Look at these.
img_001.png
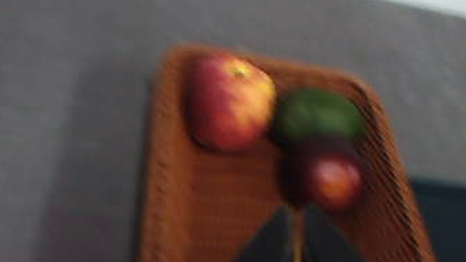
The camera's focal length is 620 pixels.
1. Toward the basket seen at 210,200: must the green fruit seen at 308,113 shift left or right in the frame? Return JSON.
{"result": "left"}
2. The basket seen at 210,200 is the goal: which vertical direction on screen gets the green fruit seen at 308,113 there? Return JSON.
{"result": "down"}
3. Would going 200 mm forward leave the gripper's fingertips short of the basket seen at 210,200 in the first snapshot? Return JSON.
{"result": true}
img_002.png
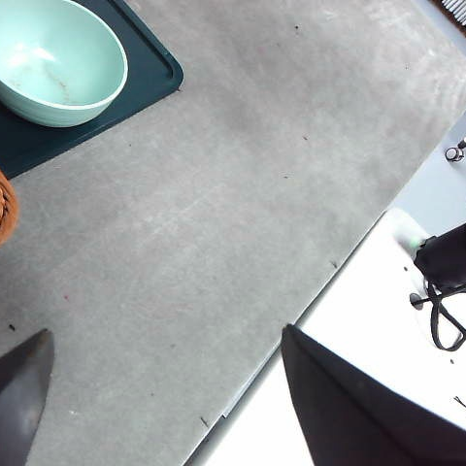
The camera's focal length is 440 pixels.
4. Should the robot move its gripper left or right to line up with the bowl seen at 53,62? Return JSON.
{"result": "left"}
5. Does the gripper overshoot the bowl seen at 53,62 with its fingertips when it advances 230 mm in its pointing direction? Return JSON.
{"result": false}
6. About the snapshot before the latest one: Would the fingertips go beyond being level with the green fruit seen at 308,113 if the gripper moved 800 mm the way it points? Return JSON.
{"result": true}
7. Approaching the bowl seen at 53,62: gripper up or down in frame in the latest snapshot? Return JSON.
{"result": "up"}
